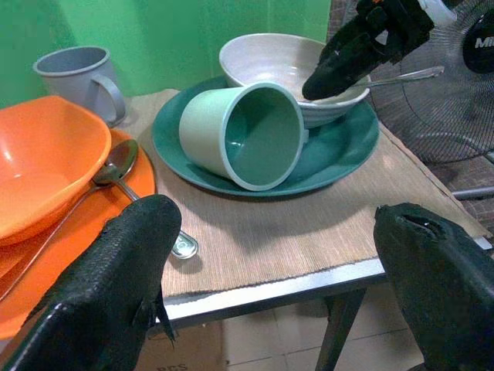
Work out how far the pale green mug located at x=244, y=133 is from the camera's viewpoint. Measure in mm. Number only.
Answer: 291
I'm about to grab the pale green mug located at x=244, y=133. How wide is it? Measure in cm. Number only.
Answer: 10.0
